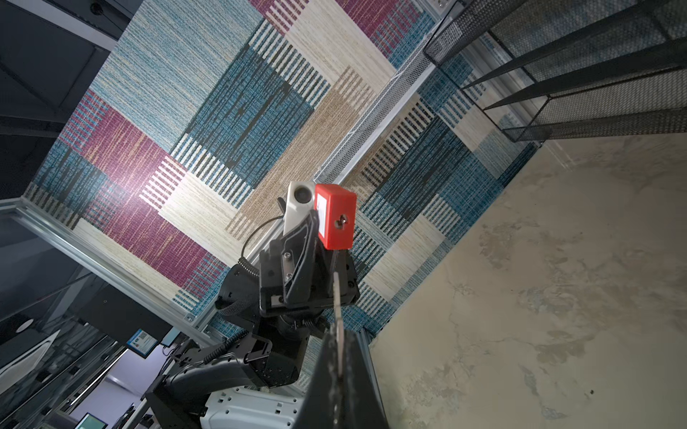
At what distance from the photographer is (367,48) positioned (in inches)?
23.92

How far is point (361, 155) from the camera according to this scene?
57.9 centimetres

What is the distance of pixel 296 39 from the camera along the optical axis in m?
0.591

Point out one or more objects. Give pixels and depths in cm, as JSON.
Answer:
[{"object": "keyhole", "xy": [340, 222], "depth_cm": 17.8}]

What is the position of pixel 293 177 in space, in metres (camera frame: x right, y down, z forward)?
(-0.125, -0.086, 0.652)

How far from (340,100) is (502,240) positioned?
0.492m

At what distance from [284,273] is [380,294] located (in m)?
0.564

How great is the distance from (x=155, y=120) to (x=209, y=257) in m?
0.353

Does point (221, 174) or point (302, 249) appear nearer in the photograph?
point (302, 249)

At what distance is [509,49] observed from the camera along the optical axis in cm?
54.4

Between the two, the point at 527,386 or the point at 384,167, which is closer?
the point at 527,386

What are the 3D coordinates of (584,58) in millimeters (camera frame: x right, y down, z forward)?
(446, -262, 442)

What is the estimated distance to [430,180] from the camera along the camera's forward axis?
684mm

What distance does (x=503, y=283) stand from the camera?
1.522 ft

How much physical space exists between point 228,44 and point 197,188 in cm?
34.2

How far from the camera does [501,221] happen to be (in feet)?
1.862

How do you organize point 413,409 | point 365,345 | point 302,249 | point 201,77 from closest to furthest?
point 302,249, point 413,409, point 201,77, point 365,345

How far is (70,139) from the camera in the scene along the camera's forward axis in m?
0.595
